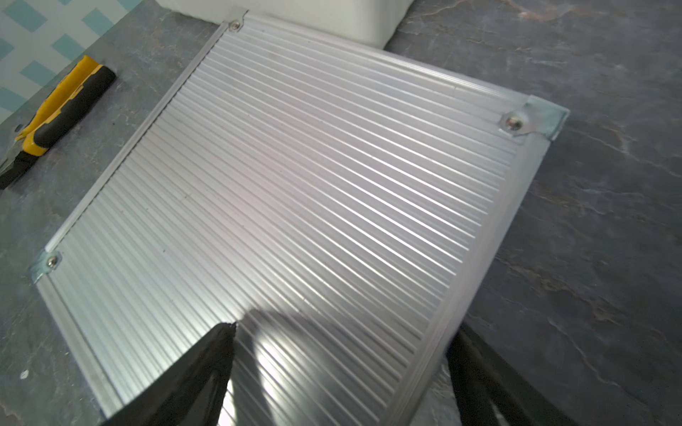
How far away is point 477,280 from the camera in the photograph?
0.288 feet

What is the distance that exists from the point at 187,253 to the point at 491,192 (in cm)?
14.2

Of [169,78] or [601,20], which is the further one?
[169,78]

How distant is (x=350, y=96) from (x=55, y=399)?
0.979 ft

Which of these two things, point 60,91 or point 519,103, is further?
point 60,91

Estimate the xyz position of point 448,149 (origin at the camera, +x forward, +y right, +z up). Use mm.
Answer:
(105, 50, 23)

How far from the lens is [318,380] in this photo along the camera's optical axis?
0.091 metres

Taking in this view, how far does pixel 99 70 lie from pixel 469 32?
0.403 m

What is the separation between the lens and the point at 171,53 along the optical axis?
0.285 metres

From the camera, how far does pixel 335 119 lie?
0.415 ft

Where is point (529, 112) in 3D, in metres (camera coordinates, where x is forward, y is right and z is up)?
(0.101, 0.082, 0.037)

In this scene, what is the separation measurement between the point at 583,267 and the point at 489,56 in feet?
0.483

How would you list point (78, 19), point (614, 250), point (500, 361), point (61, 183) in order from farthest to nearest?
point (78, 19) > point (61, 183) > point (614, 250) > point (500, 361)

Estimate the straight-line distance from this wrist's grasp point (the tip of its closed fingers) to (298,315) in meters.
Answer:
0.019

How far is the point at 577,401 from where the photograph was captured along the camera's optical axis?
4.53 inches

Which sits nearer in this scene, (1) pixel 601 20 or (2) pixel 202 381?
(2) pixel 202 381

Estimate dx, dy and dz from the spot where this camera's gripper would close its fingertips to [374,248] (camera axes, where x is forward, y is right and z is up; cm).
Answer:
(0.5, 1.6, 3.4)

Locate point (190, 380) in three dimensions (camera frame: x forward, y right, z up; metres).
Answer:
(0.071, -0.043, -0.048)

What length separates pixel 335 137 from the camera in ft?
0.402

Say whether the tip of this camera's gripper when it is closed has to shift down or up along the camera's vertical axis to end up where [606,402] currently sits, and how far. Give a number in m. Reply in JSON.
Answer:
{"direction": "down", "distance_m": 0.036}

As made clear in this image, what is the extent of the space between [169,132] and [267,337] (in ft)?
0.459

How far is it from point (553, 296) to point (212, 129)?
21.5 centimetres

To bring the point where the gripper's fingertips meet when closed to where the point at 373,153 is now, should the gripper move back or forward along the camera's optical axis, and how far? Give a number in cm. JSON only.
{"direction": "forward", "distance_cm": 1.9}

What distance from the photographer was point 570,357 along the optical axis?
0.120m

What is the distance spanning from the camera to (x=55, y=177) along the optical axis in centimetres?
26.6

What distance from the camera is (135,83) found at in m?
0.284

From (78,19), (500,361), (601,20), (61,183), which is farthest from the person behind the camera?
(78,19)
